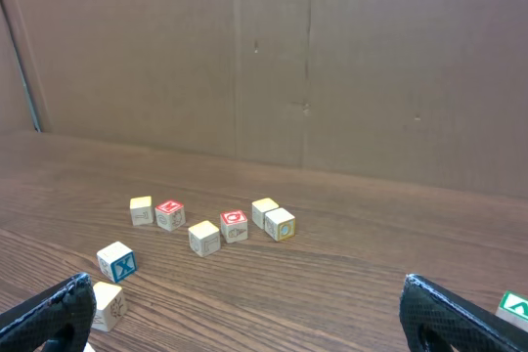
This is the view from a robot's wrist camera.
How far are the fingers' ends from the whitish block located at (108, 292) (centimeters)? 26.6
